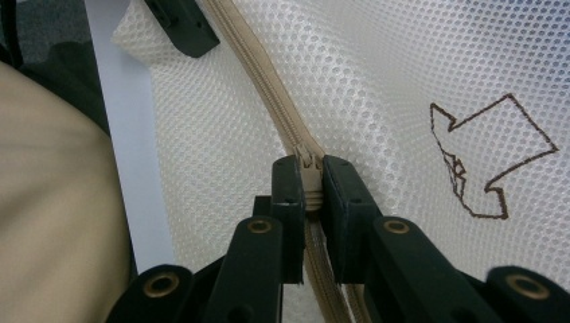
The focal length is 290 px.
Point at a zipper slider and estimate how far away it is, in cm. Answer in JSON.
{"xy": [311, 170], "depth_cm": 9.8}
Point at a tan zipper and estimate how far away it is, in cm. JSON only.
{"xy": [300, 143], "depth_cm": 10.3}
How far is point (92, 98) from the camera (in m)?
0.243
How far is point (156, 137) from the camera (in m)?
0.159
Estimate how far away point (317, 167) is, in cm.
9.9
